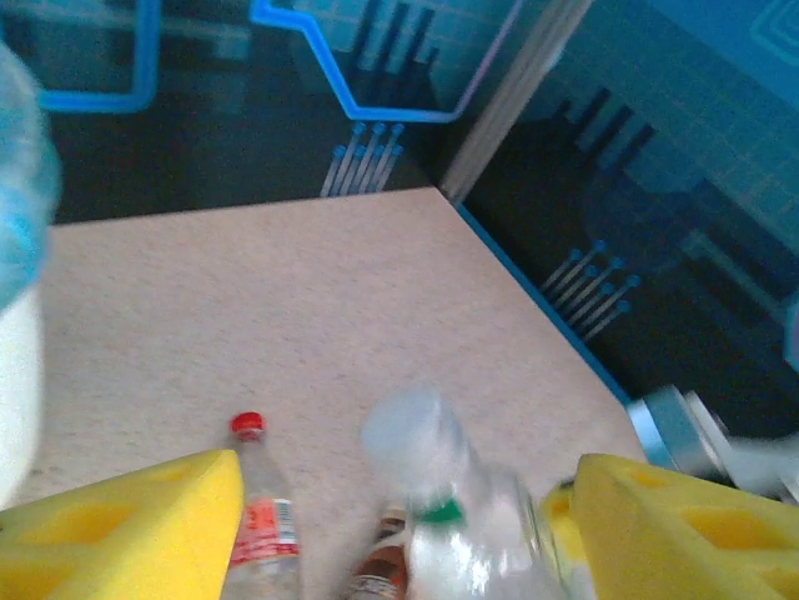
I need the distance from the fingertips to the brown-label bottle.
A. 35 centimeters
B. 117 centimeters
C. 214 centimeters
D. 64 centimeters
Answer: A
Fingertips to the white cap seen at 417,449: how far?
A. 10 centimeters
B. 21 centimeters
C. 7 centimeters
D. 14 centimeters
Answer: A
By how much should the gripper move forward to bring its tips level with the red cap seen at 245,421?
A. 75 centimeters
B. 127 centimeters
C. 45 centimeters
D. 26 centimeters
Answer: D
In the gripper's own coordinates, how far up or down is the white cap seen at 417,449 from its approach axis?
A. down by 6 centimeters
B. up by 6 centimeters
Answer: A
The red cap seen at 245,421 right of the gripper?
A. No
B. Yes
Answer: A
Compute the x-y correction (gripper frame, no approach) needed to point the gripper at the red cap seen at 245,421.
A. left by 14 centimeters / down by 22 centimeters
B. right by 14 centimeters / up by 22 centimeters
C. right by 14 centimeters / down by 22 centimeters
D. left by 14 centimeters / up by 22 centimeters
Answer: A
